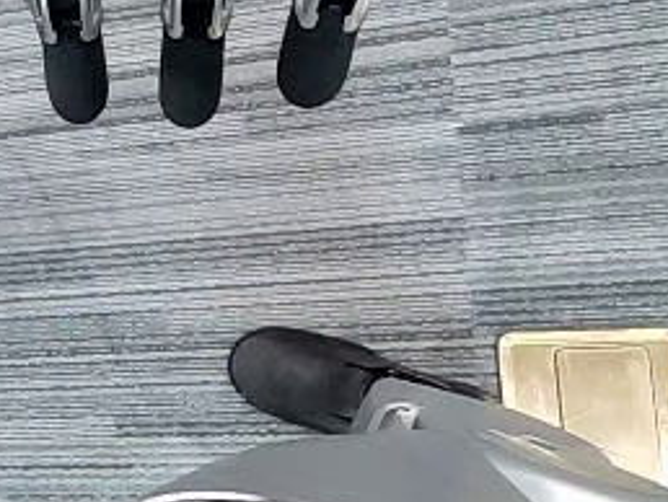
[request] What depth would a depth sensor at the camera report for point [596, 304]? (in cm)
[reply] Point [596, 304] is at a depth of 60.8 cm.
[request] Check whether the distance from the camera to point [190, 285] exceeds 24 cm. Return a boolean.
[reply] true
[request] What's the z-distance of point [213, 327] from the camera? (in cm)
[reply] The distance between the lens and point [213, 327] is 57.7 cm.
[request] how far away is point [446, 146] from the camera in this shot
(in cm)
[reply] The camera sees point [446, 146] at a depth of 61.1 cm.
